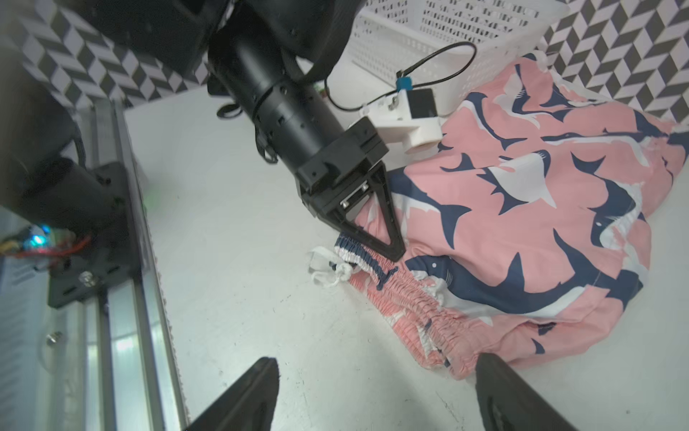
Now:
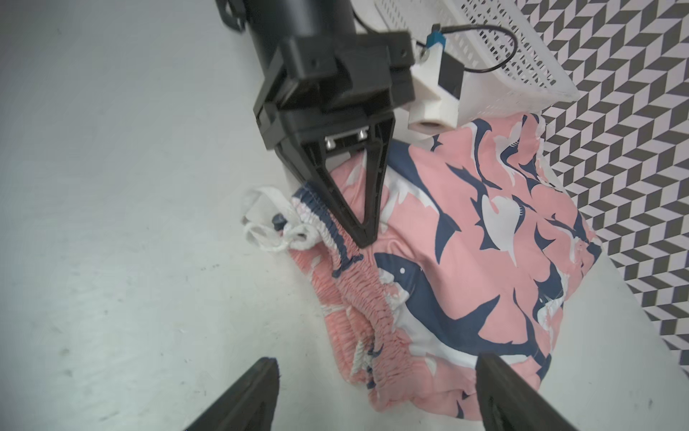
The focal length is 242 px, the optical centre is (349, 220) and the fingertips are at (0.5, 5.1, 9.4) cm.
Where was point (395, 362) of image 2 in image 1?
[451, 330]
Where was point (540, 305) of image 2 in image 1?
[599, 229]
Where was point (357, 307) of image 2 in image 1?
[401, 304]
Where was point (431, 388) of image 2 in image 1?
[496, 336]
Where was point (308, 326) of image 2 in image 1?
[375, 328]
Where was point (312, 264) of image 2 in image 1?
[366, 284]
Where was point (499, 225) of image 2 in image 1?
[521, 180]
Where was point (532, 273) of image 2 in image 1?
[583, 203]
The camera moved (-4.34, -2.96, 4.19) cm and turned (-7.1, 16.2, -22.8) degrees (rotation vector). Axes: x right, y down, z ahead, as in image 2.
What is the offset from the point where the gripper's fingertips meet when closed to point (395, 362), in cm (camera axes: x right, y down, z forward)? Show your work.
In image 1: (451, 330)
Lens distortion: small
Corrected for the turn = (451, 330) rotated by (7.1, -16.2, 22.8) degrees = (337, 307)
Disparity in x = 337 - 395 = -58 px
Pixels from centre = 337 - 349 = -12 px
Depth = (focal length · move right - pixels from centre · move ahead) / disparity = (242 · (-4.34) - (-12) · 4.19) / (-58) = (-1050.28 - (-50.28)) / (-58) = -1000 / (-58) = 17.2 cm
Right of the camera ≈ 3.3 cm
Down from the camera ≈ 9.4 cm
From the fingertips = (right, down, depth) - fingertips = (3.3, 9.4, 17.2) - (0.5, 5.1, 9.4) = (2.8, 4.3, 7.8) cm
If I closed now, would that point be between the fingertips? no
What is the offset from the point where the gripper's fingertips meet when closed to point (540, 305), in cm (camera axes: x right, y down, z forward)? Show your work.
In image 1: (599, 229)
Lens distortion: small
Corrected for the turn = (599, 229) rotated by (7.1, -16.2, 22.8) degrees = (474, 265)
Disparity in x = 474 - 540 = -66 px
Pixels from centre = 474 - 349 = 125 px
Depth = (focal length · move right - pixels from centre · move ahead) / disparity = (242 · (-4.34) - 125 · 4.19) / (-66) = (-1050.28 - 523.75) / (-66) = -1574.03 / (-66) = 23.8 cm
Right of the camera ≈ 18.8 cm
Down from the camera ≈ 7.8 cm
From the fingertips = (right, down, depth) - fingertips = (18.8, 7.8, 23.8) - (0.5, 5.1, 9.4) = (18.3, 2.7, 14.4) cm
If I closed now, would that point be between the fingertips? no
